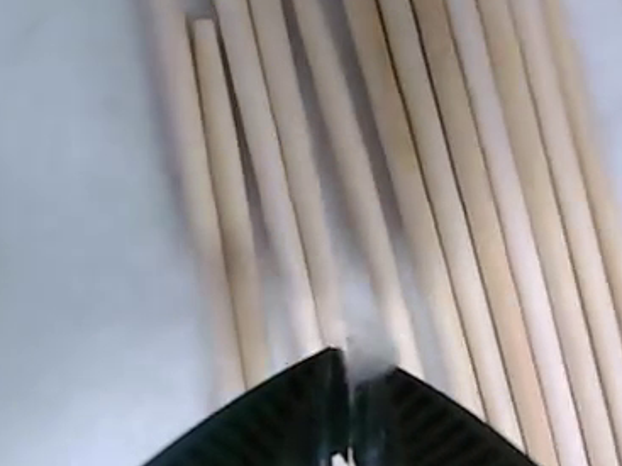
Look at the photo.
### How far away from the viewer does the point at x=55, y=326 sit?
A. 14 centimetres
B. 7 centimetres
A. 14 centimetres

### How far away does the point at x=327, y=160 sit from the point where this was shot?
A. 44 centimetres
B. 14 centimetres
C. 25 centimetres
B. 14 centimetres

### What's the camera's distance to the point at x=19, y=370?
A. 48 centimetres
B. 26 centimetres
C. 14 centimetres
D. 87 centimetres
C. 14 centimetres

